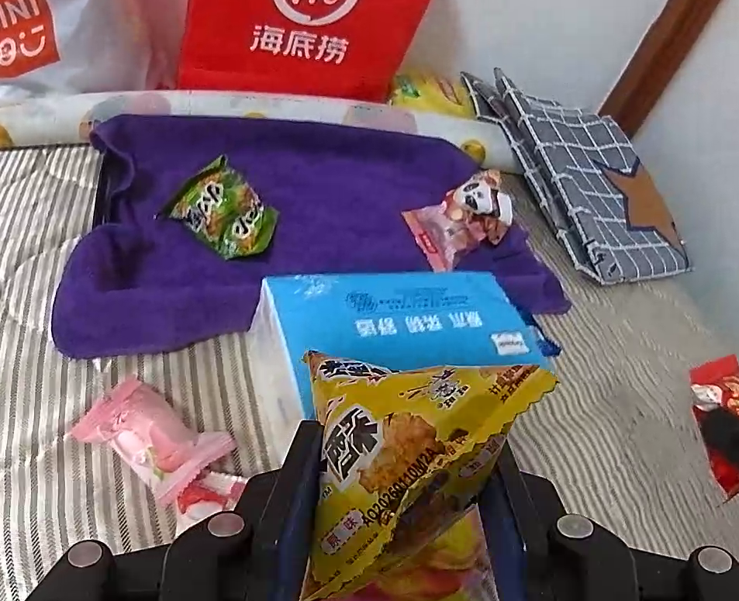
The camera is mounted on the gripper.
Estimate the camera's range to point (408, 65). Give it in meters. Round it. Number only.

0.58

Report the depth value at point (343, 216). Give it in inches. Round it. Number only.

15

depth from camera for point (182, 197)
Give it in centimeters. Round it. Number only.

31

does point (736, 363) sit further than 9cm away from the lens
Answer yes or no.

yes

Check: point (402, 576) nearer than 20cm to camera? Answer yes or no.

yes

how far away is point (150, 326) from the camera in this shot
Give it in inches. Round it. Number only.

10

